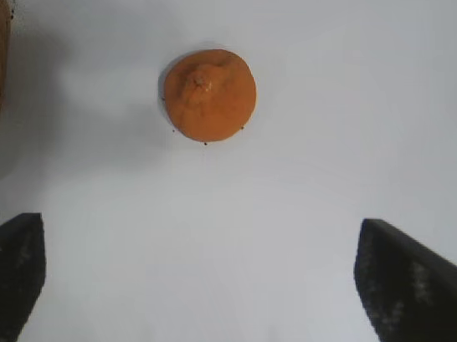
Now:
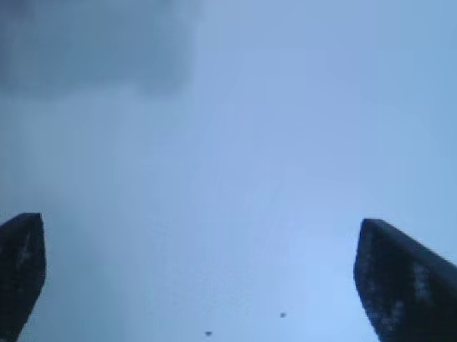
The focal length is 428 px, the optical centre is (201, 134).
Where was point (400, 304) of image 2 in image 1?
on the gripper
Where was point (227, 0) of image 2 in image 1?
out of view
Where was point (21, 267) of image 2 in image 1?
on the gripper
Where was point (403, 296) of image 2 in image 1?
on the gripper
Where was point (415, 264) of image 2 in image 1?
on the gripper
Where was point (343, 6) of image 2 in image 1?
out of view
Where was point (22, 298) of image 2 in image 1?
on the gripper
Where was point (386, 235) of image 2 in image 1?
on the gripper
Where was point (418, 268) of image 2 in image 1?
on the gripper
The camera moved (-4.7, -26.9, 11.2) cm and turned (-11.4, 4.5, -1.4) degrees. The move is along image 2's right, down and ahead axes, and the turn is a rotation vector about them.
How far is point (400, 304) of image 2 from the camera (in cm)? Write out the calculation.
Match in image 1: it moves with the camera, so can't triangulate
Depth by eye ≈ 10.0 cm
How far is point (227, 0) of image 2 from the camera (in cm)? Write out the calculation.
Match in image 1: out of view, so can't triangulate
Depth by eye ≈ 25.7 cm
